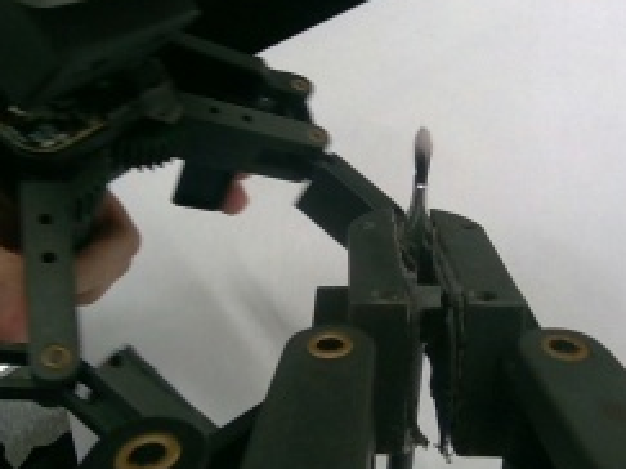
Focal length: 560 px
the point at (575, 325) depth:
24.1 centimeters
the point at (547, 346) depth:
7.1 centimeters
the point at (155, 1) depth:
13.4 centimeters
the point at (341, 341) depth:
7.5 centimeters
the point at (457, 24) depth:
45.8 centimeters
